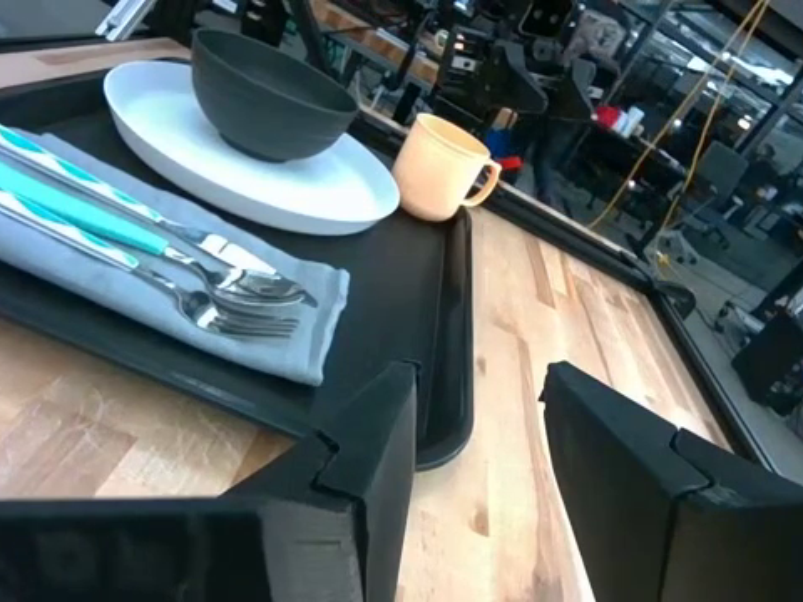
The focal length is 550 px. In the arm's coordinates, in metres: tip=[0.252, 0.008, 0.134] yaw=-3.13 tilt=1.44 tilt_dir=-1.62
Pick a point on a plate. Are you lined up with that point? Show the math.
Plate: at (327, 194)
Spot straight below the gripper: below the picture
Gap right in the picture ≈ -0.064 m
Gap up in the picture ≈ 0.383 m
Picture right, in the arm's axes = (cos(yaw), sin(yaw)) = (cos(-3.13), sin(-3.13)) = (-1.000, -0.012)
Picture up, in the arm's axes = (-sin(yaw), cos(yaw)) = (0.012, -1.000)
Move = gap right × picture right + gap up × picture up = -0.064 × (-1.000, -0.012) + 0.383 × (0.012, -1.000) = (0.069, -0.382) m
New position = tip + move = (0.252, 0.008) + (0.069, -0.382) = (0.321, -0.374) m
Distance to move = √(0.069² + (-0.382)²) = 0.388 m
Lined up (within 0.02 m)? 0.388 ≥ 0.02, so no
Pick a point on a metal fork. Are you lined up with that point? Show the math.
Metal fork: at (255, 275)
Spot straight below the gripper: below the picture
Gap right in the picture ≈ -0.077 m
Gap up in the picture ≈ 0.211 m
Picture right, in the arm's axes = (cos(yaw), sin(yaw)) = (cos(-3.13), sin(-3.13)) = (-1.000, -0.012)
Picture up, in the arm's axes = (-sin(yaw), cos(yaw)) = (0.012, -1.000)
Move = gap right × picture right + gap up × picture up = -0.077 × (-1.000, -0.012) + 0.211 × (0.012, -1.000) = (0.080, -0.210) m
New position = tip + move = (0.252, 0.008) + (0.080, -0.210) = (0.332, -0.202) m
Distance to move = √(0.080² + (-0.210)²) = 0.225 m
Lined up (within 0.02 m)? 0.225 ≥ 0.02, so no
